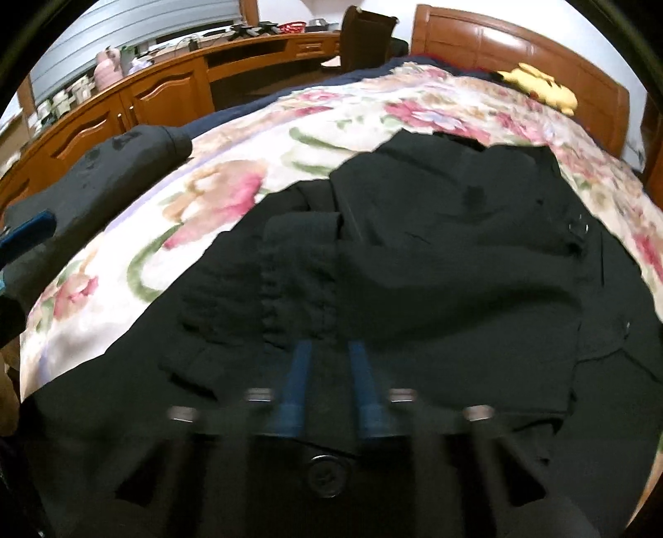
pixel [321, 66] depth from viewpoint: 104.3 centimetres
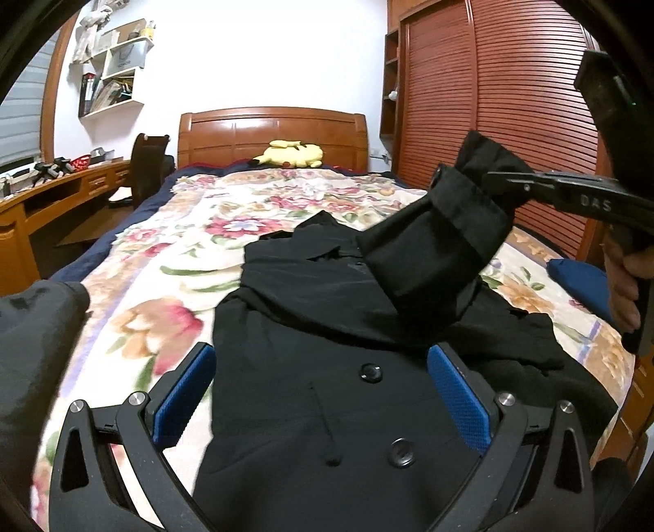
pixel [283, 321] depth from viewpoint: 27.6 centimetres
